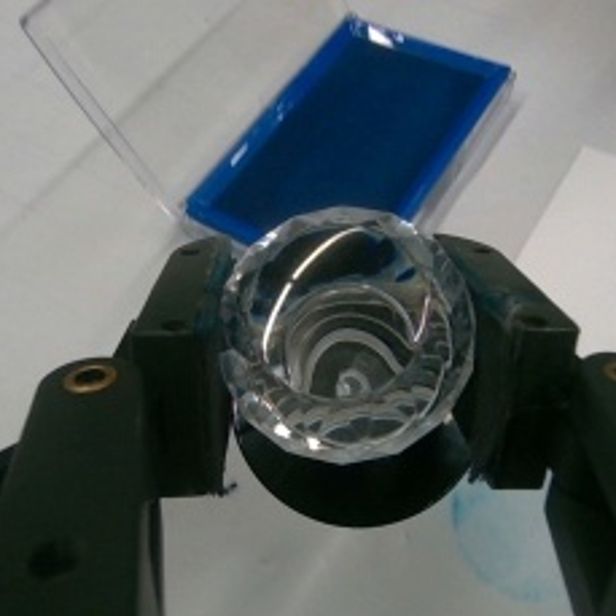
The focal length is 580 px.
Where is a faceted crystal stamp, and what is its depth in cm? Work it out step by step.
Position in the image: (345, 348)
Edges: (348, 208), (348, 464)
Size in the image = 464 − 208 = 256 px
True size ≈ 4.2 cm
Depth = focal length × true size ÷ size in the image = 580 × 4.2 ÷ 256 = 9.5 cm
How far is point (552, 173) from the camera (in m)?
0.244
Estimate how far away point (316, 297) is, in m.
0.099
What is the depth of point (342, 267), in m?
0.100
